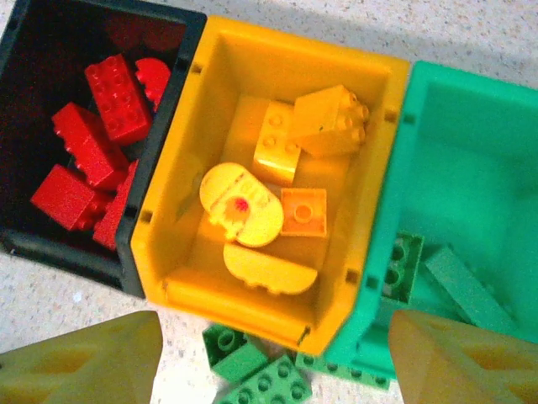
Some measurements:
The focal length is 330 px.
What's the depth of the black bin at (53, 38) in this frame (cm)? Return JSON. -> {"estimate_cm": 22}
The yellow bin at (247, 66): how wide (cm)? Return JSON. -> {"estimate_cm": 12}
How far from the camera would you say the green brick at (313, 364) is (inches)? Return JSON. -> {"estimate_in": 9}
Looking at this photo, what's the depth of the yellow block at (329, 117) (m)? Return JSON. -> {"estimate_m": 0.21}
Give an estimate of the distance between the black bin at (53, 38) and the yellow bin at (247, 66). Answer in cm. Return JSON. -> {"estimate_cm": 14}
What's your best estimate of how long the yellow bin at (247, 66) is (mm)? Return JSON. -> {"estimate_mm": 179}
